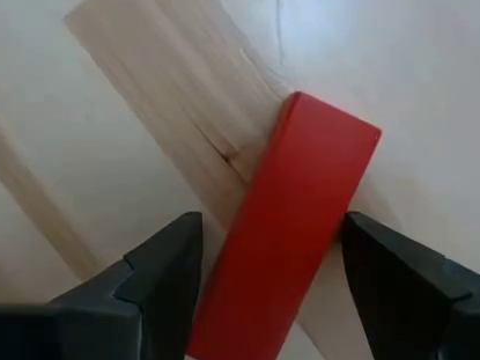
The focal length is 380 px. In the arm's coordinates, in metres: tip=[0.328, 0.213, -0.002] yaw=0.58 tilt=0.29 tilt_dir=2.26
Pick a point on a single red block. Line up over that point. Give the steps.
Single red block: pixel (289, 233)
Spot straight below the gripper: (270, 227)
Error right in the image ≈ 0.004 m
Error up in the image ≈ 0.001 m
Image right, in the arm's axes = (cos(yaw), sin(yaw)) = (cos(0.58), sin(0.58)) = (0.836, 0.548)
Image up, in the arm's axes = (-sin(yaw), cos(yaw)) = (-0.548, 0.836)
Move = error right · image right + error up · image up = 0.004 · (0.836, 0.548) + 0.001 · (-0.548, 0.836) = (0.003, 0.003) m
Target = tip + move = (0.328, 0.213) + (0.003, 0.003) = (0.331, 0.216) m
Length of the move = √(0.003² + 0.003²) = 0.004 m
Lined up before moving (within 0.02 m)? 0.004 < 0.02, so yes
